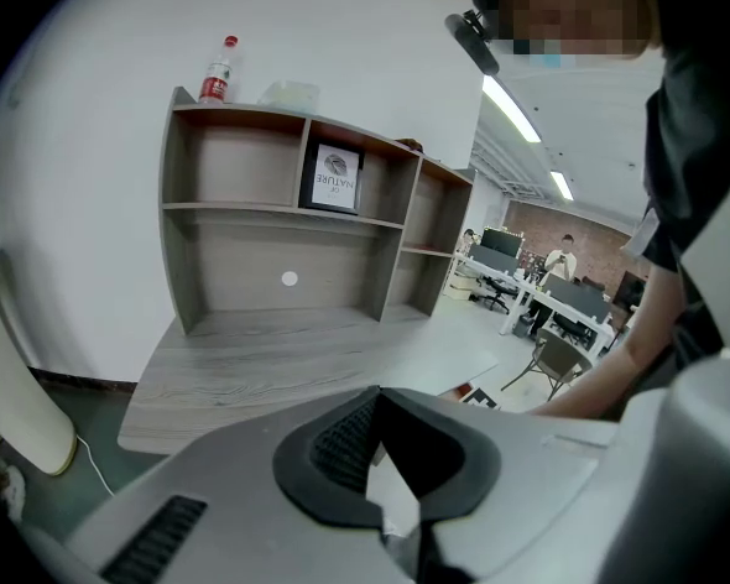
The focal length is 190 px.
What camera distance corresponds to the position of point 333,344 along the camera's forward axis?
52.2cm

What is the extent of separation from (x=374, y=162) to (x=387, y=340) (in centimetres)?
58.0

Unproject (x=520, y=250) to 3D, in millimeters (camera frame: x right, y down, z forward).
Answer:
(2076, -568, 2027)

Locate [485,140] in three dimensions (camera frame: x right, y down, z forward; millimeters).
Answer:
(2014, -2603, 2301)

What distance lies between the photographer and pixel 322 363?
17.73 inches

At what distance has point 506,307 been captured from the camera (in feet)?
9.84

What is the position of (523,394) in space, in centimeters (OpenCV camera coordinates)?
(148.8, 96.6, 128.5)

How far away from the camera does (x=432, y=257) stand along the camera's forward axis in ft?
2.50

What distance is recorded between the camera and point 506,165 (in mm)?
2691

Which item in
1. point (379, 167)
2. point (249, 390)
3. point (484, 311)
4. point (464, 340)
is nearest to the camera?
point (249, 390)

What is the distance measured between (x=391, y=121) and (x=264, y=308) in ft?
2.51

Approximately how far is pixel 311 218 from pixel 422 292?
559mm

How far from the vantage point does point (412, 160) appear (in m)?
0.47

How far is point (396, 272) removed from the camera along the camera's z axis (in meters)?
0.76

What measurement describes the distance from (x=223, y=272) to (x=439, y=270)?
780 mm

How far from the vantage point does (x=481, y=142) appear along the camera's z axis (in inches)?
92.11

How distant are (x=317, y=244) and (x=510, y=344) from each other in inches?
105.10

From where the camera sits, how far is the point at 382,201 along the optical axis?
0.60 m

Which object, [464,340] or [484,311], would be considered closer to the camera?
[464,340]

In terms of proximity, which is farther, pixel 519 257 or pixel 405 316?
pixel 519 257

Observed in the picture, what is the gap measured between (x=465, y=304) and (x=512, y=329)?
2.875 feet

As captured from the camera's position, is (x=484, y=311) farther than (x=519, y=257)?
Yes

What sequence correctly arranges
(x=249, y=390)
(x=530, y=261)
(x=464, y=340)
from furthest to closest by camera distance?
1. (x=530, y=261)
2. (x=464, y=340)
3. (x=249, y=390)
